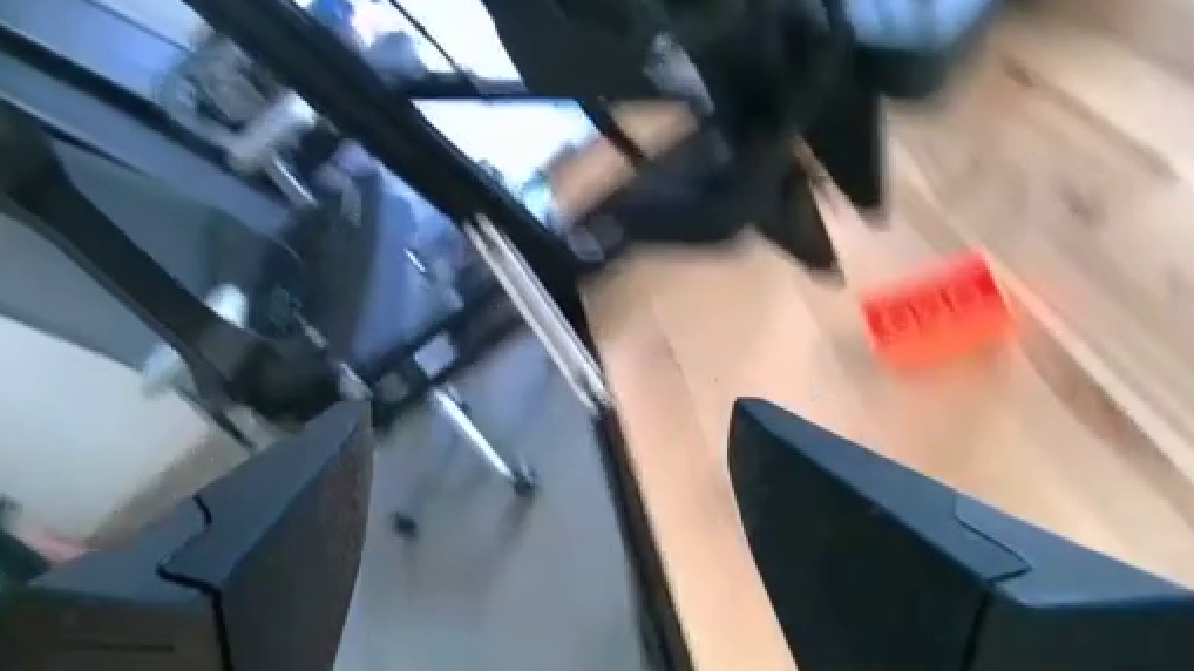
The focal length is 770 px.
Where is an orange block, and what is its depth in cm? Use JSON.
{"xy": [934, 317], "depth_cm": 37.9}
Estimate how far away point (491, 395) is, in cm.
194.7
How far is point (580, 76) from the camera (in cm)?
27.6
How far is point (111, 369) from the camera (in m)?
2.834
